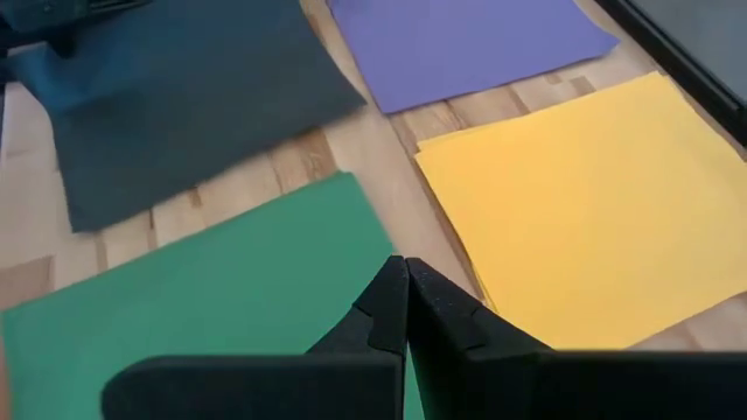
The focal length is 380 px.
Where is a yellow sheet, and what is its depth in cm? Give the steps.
Location: (584, 210)
Opposite edges: (563, 102), (635, 343)
Size in pixels = sqrt((635 - 563)^2 + (343 - 102)^2) = 252 px
Actual size ≈ 25.2 cm
Depth = focal length * actual size / size in pixels = 380 * 25.2 / 252 = 38.0 cm
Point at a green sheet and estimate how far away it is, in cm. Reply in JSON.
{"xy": [222, 291], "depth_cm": 31.9}
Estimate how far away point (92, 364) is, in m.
0.293
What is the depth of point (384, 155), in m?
0.385
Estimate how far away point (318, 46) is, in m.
0.454
